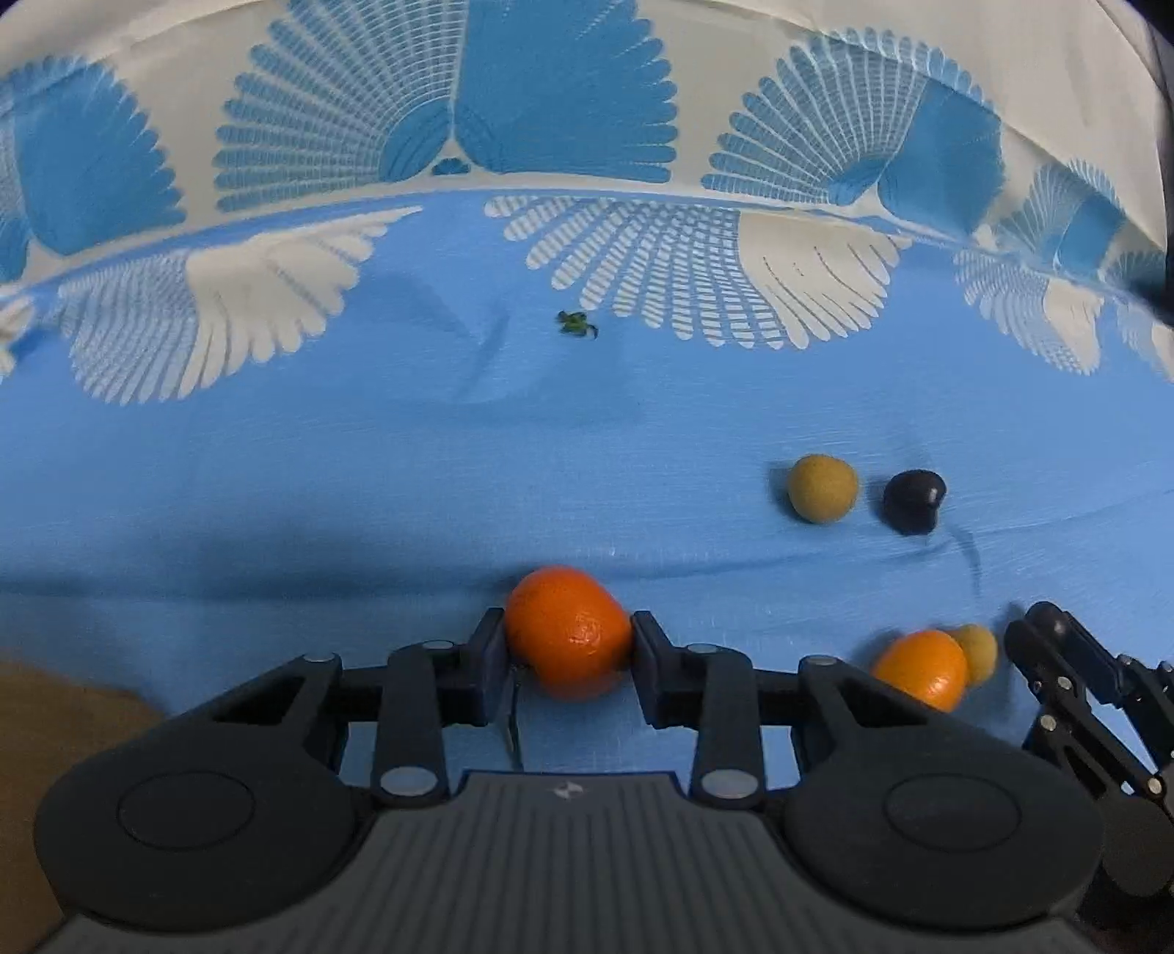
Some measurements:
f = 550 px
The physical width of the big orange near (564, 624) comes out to 3.6 cm.
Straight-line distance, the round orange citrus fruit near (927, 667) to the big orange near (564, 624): 12.7 cm.
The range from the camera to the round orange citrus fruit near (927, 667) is 15.0 cm.
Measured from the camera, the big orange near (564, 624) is 13.1 cm away.
